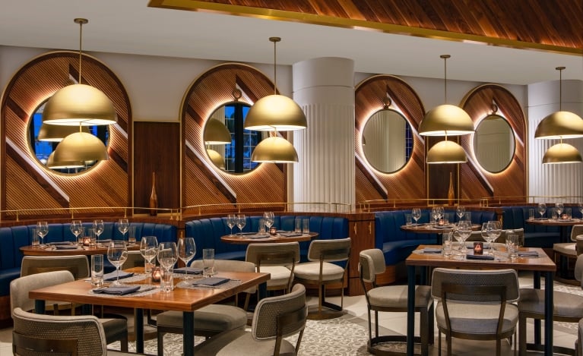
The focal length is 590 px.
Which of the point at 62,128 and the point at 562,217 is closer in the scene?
the point at 62,128

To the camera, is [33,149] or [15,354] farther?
[33,149]

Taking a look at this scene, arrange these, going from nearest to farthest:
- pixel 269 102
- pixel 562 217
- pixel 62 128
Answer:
1. pixel 269 102
2. pixel 62 128
3. pixel 562 217

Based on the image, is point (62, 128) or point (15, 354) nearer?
point (15, 354)

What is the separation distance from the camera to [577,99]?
9.87 m

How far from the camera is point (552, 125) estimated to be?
723cm

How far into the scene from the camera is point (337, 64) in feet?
25.9

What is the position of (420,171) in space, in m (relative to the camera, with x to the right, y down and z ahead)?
(2.14, -0.11, 9.70)

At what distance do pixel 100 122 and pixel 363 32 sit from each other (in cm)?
314

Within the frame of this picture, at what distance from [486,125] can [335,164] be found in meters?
3.59

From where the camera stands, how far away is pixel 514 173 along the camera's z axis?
412 inches

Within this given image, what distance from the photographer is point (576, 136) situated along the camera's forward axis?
23.9 feet

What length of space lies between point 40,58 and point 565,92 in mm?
8155

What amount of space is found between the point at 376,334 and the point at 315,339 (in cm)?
56

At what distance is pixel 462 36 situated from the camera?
6.59m

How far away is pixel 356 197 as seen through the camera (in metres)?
9.12

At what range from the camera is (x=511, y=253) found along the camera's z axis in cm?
423

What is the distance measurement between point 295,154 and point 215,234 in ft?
4.60

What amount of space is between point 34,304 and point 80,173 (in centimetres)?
429

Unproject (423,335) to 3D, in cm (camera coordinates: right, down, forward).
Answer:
(93, 110, 410)

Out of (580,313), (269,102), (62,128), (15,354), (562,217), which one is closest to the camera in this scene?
(15,354)

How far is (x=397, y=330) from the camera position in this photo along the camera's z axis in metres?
5.35

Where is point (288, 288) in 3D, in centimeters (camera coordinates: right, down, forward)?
(-3, 104, 552)
